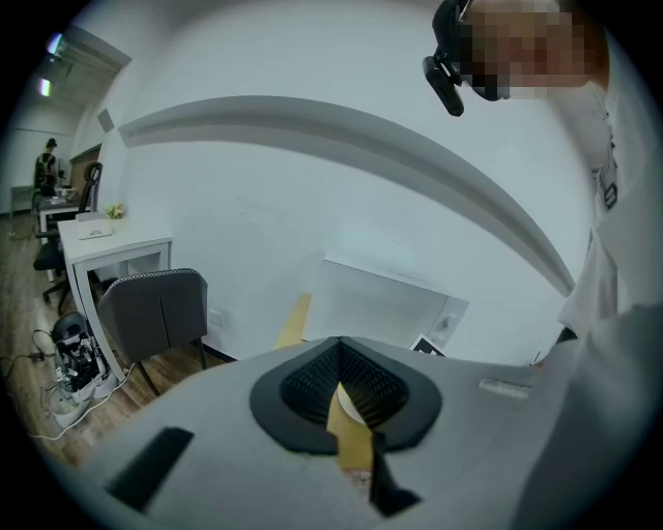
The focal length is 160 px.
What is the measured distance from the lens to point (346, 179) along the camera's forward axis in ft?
1.979

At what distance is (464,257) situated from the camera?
25.73 inches

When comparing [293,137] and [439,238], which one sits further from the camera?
[439,238]

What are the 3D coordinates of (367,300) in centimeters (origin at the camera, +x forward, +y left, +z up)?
(37.2, -8.2, -9.2)

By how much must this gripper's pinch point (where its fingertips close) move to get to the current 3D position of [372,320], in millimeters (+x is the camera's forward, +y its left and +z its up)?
(278, -93, -96)

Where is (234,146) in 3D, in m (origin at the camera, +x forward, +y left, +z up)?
(0.573, 0.477, 0.565)

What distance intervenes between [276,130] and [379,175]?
1.668ft

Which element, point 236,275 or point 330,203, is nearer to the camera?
point 330,203

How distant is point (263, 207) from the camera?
64.2 centimetres

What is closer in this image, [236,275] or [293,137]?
[293,137]

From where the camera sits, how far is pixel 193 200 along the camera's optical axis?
25.12 inches

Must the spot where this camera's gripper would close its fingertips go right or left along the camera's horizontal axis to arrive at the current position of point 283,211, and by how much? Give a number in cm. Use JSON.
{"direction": "left", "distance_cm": 22.7}

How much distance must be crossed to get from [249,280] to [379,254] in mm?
642

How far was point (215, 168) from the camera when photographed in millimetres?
599

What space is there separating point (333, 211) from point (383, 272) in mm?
374

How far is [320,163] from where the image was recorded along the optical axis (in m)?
0.590

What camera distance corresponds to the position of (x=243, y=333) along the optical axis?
2.673 ft

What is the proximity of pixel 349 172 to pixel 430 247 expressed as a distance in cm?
49.3

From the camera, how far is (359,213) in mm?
634

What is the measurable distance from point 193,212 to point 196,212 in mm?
26

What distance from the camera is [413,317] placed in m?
0.384

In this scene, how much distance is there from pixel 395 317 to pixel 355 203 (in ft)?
1.531

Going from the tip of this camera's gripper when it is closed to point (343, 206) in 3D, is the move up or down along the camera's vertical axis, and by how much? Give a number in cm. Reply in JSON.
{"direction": "up", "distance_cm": 29.2}

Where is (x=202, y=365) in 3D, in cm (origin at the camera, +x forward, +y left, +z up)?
(70.7, 82.9, -65.1)

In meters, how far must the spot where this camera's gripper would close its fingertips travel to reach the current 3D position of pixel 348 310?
0.279
